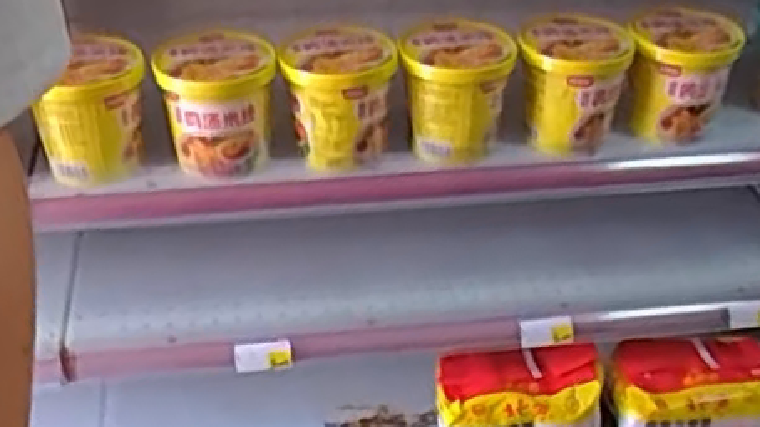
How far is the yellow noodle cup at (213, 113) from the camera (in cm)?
97.3
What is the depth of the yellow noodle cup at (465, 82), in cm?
99.6
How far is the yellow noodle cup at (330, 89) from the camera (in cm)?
98.5
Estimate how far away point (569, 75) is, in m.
0.971
